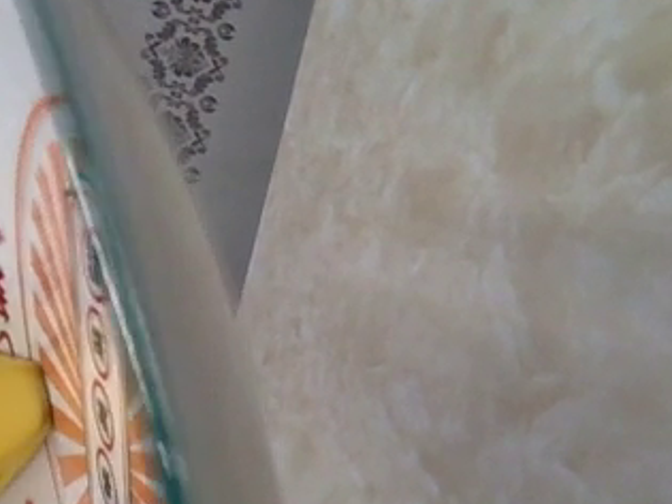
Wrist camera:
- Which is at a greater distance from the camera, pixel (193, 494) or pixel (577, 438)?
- pixel (577, 438)
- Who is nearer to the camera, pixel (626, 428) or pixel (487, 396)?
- pixel (626, 428)
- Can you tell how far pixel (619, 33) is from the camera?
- 14.1 in
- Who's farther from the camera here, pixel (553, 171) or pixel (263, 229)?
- pixel (263, 229)
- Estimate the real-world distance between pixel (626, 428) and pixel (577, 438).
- 0.9 in
